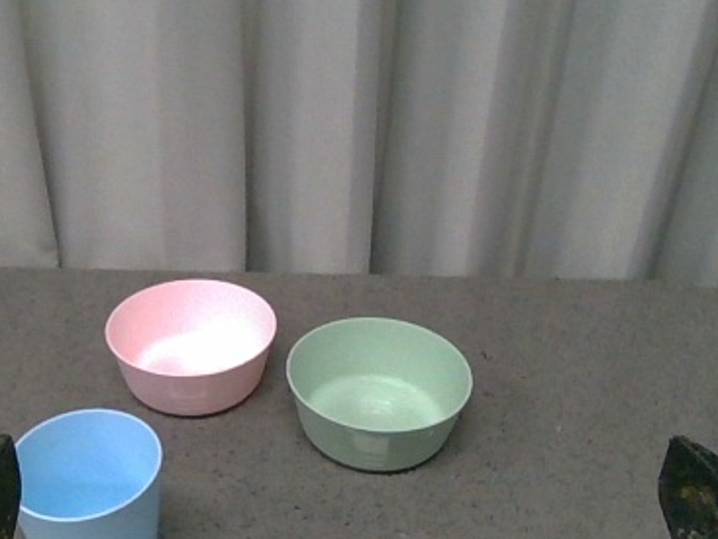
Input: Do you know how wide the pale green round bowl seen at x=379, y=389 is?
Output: ~4.5 inches
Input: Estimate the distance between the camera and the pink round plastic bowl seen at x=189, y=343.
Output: ~23.7 inches
